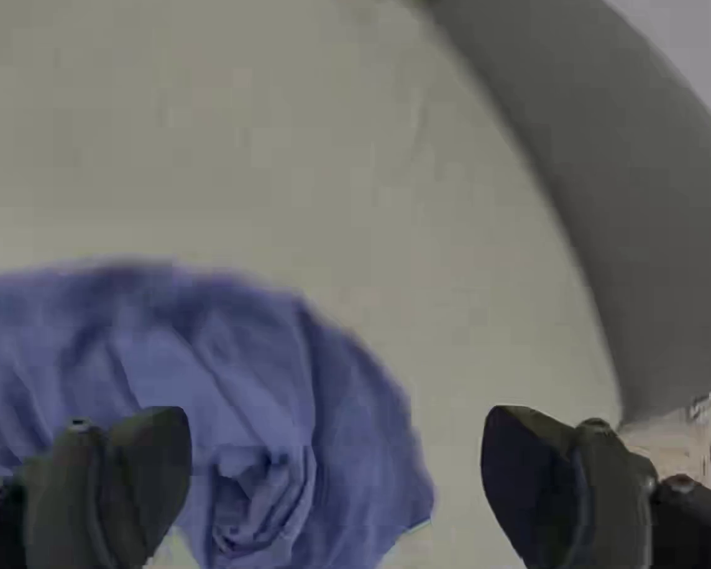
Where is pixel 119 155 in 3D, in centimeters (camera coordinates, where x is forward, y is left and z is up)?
(24.5, 20.4, 10.7)

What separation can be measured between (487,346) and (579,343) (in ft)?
1.08

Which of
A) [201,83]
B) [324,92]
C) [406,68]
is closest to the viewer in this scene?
[201,83]

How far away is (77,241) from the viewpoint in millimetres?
205

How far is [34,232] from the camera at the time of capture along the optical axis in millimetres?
185

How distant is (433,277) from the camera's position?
16.74 inches

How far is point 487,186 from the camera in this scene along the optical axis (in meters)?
0.64

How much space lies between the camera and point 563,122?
0.75m

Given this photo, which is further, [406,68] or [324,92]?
[406,68]

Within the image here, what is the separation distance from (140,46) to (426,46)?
0.85 meters

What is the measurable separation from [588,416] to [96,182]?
2.541ft

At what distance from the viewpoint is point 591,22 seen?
24.61 inches

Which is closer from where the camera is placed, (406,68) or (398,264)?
(398,264)

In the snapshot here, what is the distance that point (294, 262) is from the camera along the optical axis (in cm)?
31.6

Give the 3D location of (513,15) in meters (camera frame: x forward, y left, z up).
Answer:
(0.810, -0.508, 0.809)

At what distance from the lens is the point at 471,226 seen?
1.749ft

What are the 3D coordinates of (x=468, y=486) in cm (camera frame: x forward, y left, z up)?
(33.0, -12.1, -21.7)

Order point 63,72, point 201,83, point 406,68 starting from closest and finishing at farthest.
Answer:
point 63,72 < point 201,83 < point 406,68

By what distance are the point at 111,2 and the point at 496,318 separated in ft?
2.26

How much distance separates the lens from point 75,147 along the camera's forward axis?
22.1cm

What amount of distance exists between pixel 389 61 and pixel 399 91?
11.2 cm

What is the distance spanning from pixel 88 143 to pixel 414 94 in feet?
1.95

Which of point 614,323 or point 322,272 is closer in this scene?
point 322,272
